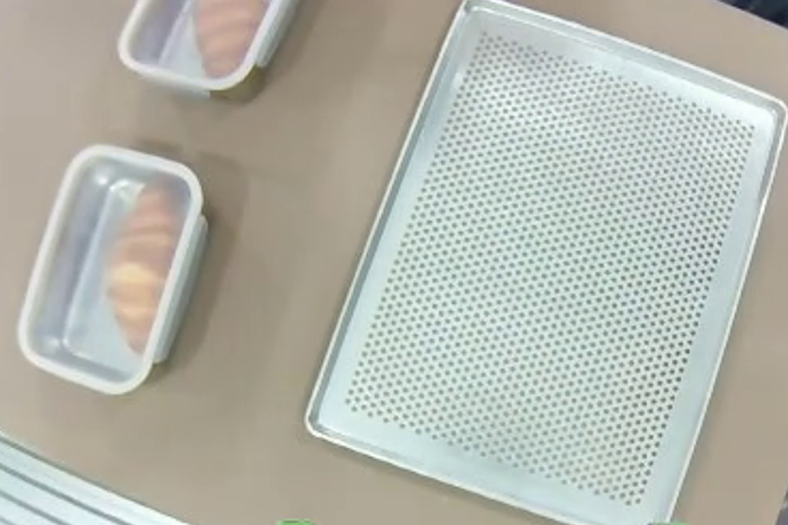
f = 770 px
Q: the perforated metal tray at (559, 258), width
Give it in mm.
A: 309
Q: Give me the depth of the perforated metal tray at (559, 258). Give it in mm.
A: 637
